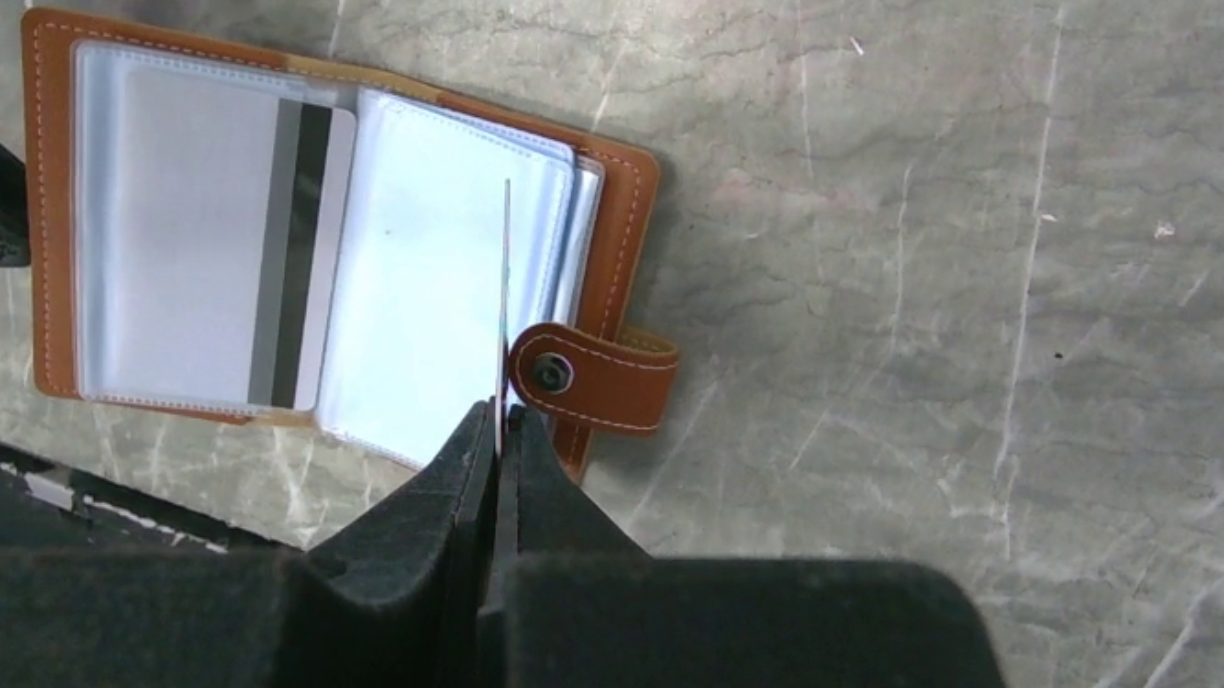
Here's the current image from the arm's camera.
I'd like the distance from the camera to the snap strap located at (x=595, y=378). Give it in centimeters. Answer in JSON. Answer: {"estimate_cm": 16.7}
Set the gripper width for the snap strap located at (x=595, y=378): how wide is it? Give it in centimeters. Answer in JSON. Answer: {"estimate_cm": 1.9}
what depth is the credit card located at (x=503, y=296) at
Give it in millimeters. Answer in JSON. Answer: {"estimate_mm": 191}
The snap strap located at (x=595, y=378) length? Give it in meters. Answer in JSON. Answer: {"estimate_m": 0.035}
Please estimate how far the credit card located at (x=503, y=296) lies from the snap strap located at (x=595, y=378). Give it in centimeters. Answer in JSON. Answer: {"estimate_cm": 3.6}
